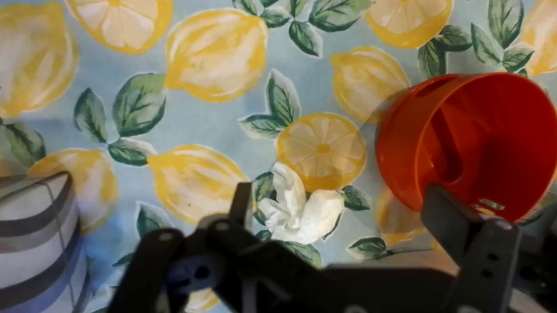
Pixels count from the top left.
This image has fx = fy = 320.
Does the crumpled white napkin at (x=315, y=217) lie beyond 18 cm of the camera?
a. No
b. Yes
b.
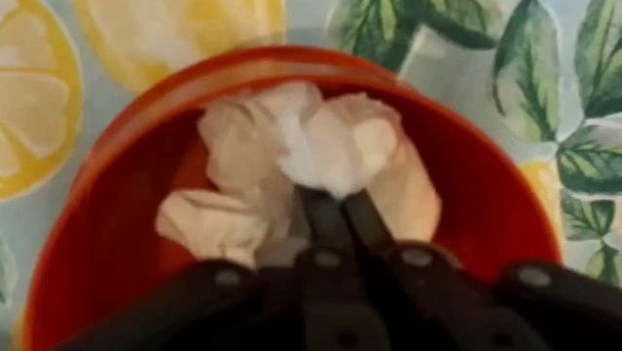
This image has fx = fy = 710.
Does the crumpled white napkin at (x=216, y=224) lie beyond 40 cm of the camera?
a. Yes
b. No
b.
